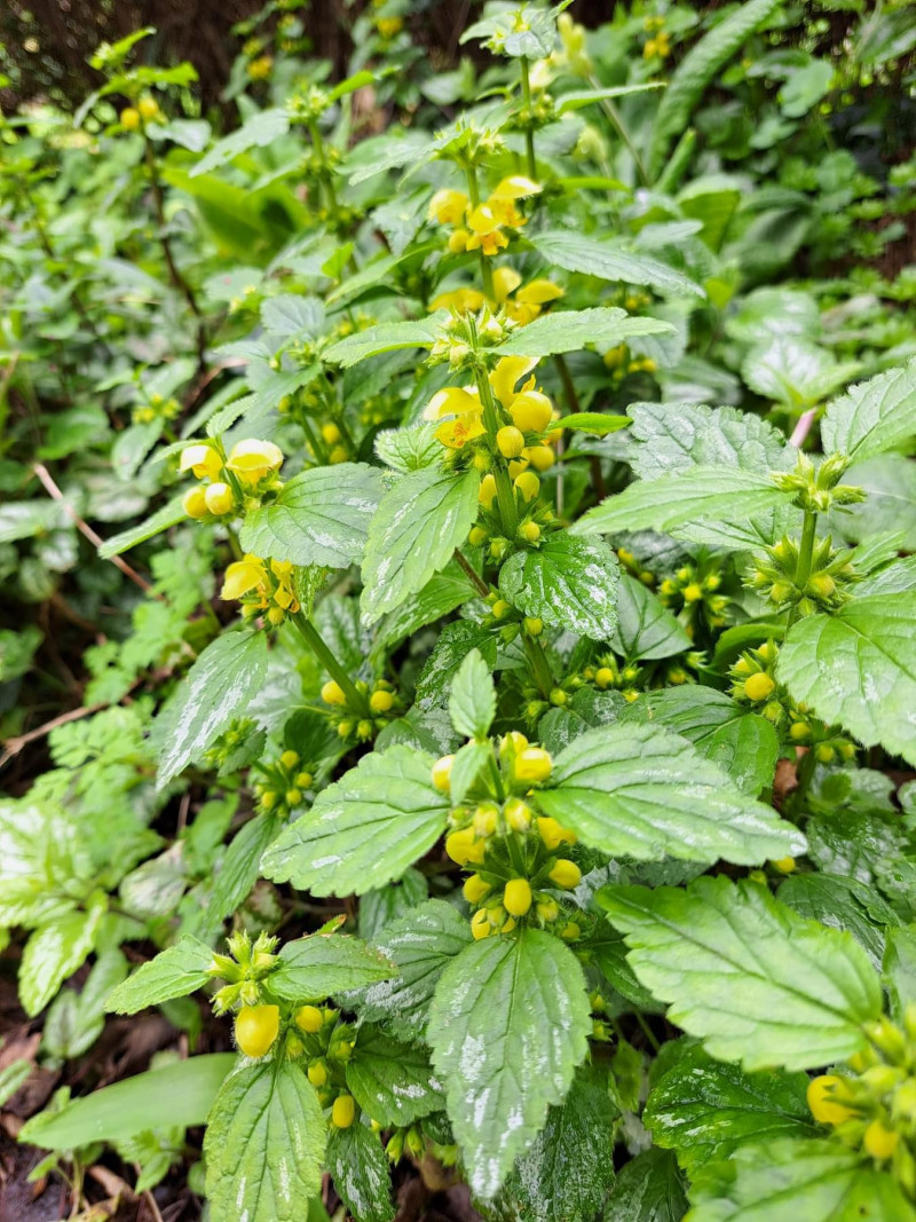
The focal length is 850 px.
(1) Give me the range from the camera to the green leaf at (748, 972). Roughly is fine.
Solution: 6 inches
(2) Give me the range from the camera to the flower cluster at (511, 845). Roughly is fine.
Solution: 7 inches
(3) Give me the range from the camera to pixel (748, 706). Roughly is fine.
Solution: 8 inches
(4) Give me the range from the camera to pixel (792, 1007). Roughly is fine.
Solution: 6 inches
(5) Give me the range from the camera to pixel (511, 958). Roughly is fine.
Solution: 7 inches
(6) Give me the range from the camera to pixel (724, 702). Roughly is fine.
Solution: 8 inches
